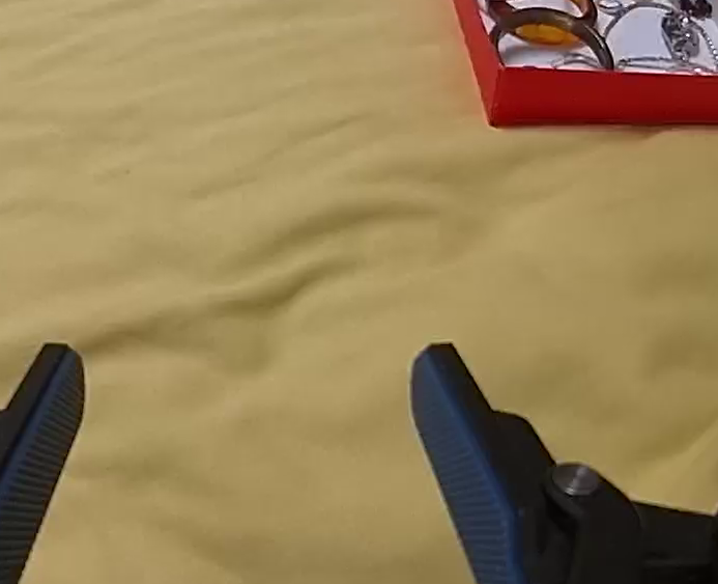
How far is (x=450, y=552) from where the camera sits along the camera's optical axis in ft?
0.637

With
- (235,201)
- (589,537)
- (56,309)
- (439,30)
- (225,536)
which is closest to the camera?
(589,537)

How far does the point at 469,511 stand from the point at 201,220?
20.4 centimetres

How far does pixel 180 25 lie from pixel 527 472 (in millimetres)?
337

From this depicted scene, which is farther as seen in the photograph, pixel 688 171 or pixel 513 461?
pixel 688 171

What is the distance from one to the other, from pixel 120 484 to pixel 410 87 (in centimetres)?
23.7

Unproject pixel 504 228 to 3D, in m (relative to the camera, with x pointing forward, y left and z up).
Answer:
(0.277, -0.065, 0.026)

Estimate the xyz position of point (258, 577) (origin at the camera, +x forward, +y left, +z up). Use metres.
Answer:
(0.190, 0.029, -0.093)

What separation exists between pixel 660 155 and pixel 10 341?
1.043 ft

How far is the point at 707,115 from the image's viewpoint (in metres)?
0.312

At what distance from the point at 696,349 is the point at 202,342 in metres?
0.198

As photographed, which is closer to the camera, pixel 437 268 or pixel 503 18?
pixel 437 268

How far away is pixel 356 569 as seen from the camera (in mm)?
192

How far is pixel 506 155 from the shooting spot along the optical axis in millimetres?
302

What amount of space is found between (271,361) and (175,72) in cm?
17.8

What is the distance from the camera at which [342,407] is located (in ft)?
0.733

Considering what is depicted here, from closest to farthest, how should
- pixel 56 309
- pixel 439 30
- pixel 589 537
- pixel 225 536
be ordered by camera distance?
pixel 589 537, pixel 225 536, pixel 56 309, pixel 439 30

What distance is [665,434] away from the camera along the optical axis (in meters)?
0.213

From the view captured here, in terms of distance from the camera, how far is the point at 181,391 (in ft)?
0.740

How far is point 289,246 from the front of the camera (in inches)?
10.33

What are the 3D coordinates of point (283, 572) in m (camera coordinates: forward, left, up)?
(0.191, 0.021, -0.091)

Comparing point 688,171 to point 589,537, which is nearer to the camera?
point 589,537

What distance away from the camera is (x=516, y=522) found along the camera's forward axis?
7.8 centimetres
